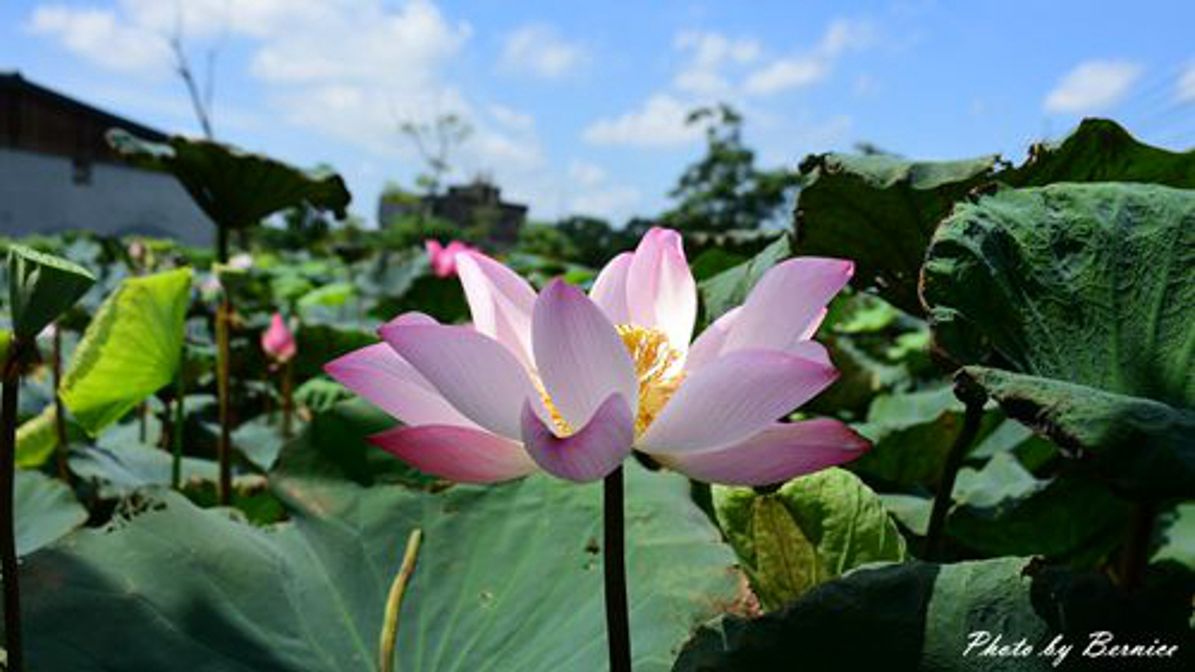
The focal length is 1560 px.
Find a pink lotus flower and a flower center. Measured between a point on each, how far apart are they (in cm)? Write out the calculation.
Pink lotus flower: at (608, 374), depth ~ 64.6 cm
Flower center: at (646, 371), depth ~ 72.1 cm
Offset across the image ~ 1.8 cm
Depth offset = 72.1 - 64.6 = 7.5 cm
Distance = sqrt(offset across the image**2 + depth offset**2) = sqrt(1.8**2 + 7.5**2) = 7.7 cm
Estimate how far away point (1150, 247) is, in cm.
71.7
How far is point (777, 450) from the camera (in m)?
0.639
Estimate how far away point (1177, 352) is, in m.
0.703
